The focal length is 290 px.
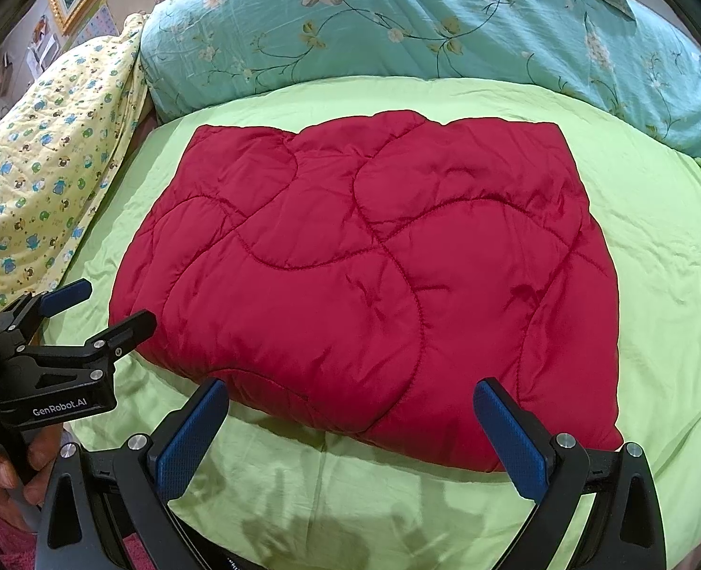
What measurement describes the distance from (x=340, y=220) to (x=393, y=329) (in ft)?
0.285

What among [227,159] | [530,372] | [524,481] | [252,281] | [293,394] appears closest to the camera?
[524,481]

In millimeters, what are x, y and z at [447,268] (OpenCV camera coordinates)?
(58, -10, 167)

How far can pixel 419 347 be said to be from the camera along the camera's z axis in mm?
154

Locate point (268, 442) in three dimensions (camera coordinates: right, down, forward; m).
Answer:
(-0.073, 0.139, 0.225)

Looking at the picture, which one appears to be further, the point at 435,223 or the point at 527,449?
the point at 435,223

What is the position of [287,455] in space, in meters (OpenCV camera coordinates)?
(-0.055, 0.146, 0.217)

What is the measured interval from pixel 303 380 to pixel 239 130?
30.1 centimetres

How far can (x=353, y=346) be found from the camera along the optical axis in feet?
0.526

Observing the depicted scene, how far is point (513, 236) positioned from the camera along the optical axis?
6.66 inches

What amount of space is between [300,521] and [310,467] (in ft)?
0.172

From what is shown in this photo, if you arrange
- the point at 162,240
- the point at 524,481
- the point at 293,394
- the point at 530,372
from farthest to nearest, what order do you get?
the point at 162,240, the point at 293,394, the point at 530,372, the point at 524,481

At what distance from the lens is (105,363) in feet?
0.339

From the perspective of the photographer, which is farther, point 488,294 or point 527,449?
point 488,294

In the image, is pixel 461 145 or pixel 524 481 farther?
pixel 461 145

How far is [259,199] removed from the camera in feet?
0.790

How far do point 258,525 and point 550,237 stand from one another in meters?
0.333

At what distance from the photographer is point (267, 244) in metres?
0.209

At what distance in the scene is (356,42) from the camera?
1.357ft

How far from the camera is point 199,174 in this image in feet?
0.915

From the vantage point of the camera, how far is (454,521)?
5.75 inches

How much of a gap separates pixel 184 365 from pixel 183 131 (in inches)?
25.62

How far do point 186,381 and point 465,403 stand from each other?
0.906 ft
